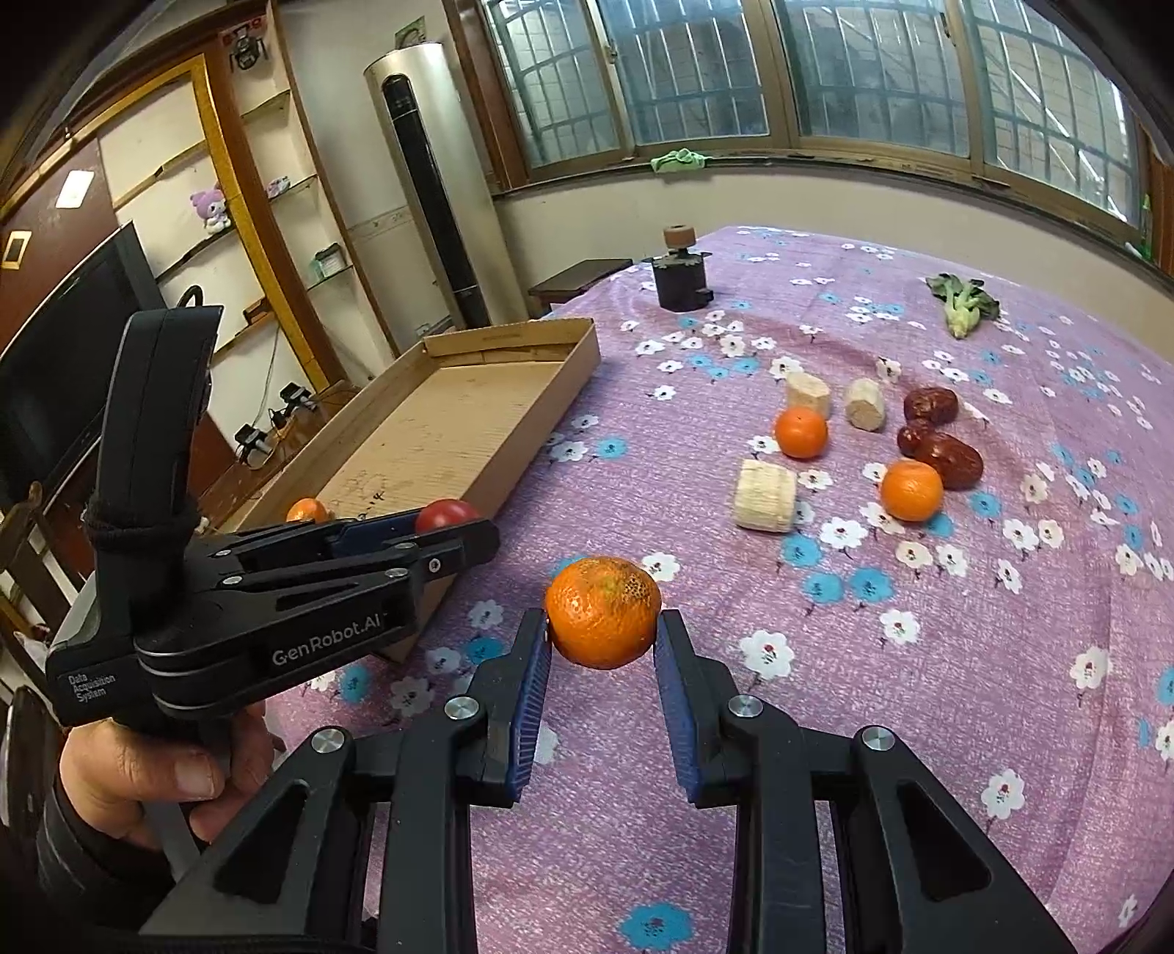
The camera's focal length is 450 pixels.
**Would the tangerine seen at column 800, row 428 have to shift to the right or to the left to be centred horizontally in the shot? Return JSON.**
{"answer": "left"}

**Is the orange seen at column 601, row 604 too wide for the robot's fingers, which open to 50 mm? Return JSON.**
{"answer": false}

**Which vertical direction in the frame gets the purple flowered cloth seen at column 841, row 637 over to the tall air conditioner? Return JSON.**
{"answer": "up"}

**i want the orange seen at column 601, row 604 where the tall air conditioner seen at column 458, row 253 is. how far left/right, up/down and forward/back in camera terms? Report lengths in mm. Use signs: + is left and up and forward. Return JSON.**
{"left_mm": 596, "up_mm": 1097, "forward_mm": 1537}

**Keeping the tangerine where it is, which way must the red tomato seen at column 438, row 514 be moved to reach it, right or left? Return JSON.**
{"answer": "right"}

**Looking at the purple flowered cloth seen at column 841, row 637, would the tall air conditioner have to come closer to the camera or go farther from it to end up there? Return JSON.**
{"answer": "closer"}

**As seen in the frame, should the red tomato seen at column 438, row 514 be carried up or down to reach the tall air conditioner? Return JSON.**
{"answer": "up"}

